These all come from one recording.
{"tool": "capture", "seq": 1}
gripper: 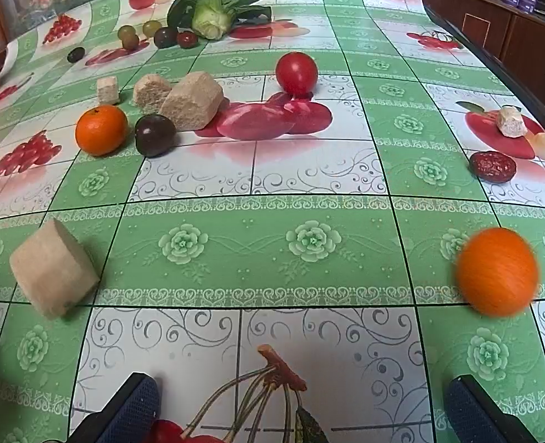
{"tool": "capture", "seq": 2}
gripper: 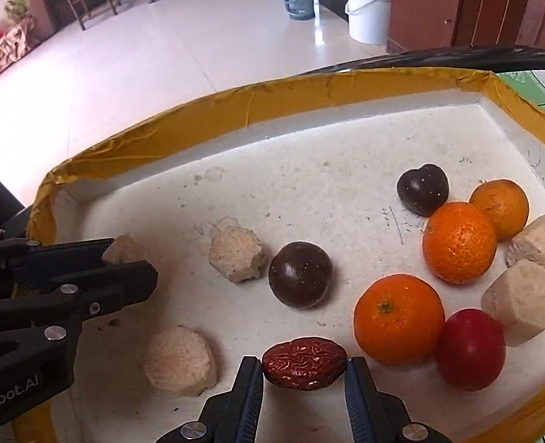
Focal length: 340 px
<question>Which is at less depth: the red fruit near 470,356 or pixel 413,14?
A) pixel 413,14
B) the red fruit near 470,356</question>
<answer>B) the red fruit near 470,356</answer>
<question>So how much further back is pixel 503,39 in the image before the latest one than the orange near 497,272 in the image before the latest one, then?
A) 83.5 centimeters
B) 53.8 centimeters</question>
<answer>A) 83.5 centimeters</answer>
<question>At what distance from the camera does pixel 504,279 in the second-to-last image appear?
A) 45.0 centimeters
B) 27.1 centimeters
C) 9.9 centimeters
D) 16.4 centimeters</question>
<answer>C) 9.9 centimeters</answer>
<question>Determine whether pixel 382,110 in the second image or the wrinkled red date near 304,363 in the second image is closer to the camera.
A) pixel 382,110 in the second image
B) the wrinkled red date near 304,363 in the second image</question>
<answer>B) the wrinkled red date near 304,363 in the second image</answer>
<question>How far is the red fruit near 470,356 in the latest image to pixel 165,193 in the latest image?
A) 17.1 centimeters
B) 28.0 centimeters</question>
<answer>A) 17.1 centimeters</answer>
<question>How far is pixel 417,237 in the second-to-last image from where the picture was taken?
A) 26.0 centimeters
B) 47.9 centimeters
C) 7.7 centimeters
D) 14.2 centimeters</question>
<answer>D) 14.2 centimeters</answer>
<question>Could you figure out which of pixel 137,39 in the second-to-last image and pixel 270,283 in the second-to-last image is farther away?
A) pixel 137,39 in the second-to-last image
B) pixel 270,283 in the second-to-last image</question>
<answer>A) pixel 137,39 in the second-to-last image</answer>
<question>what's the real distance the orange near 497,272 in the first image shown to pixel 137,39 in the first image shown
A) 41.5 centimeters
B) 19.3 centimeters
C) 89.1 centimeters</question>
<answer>A) 41.5 centimeters</answer>
